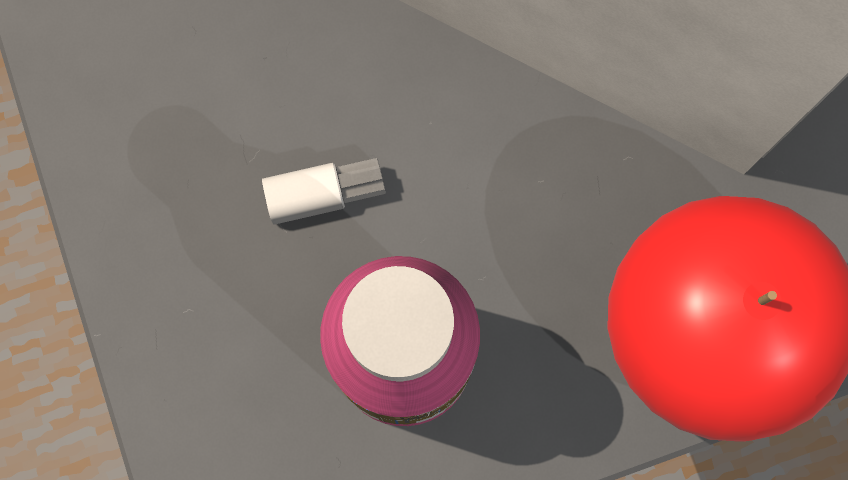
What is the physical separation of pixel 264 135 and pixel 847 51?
0.673 ft

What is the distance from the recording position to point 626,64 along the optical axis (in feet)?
1.28

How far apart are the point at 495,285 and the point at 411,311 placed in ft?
0.33

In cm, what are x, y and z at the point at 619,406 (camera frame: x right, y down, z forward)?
(6.7, 5.7, 41.0)

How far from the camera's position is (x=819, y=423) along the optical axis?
1291 mm

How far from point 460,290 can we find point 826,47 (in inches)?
4.74

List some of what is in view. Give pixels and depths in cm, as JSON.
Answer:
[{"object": "plug", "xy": [320, 189], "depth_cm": 41.1}]

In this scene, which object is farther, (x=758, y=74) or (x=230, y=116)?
(x=230, y=116)

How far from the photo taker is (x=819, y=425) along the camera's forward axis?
4.235ft

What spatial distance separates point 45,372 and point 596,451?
1.01 m

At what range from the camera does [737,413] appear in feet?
1.16

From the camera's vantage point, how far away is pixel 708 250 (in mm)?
353

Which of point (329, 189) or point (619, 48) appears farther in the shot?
point (329, 189)

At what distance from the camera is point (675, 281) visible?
35.3 cm

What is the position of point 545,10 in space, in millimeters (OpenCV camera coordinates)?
(39, -73, 383)

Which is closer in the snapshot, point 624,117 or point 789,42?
point 789,42

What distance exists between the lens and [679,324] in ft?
1.15

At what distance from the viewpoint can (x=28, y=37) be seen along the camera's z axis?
1.435ft
